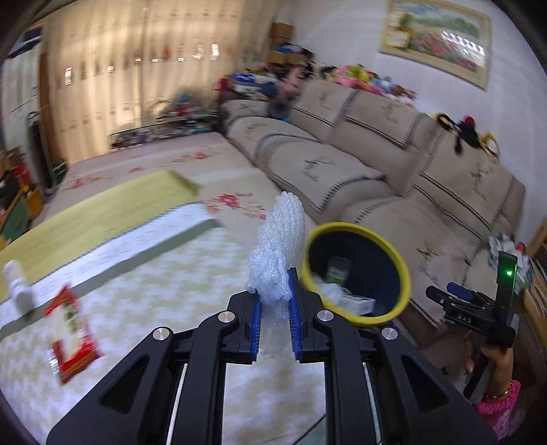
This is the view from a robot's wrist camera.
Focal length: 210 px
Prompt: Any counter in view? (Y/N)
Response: Y

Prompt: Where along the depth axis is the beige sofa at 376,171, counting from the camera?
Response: ~123.8cm

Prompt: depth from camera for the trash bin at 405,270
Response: ~36.0cm

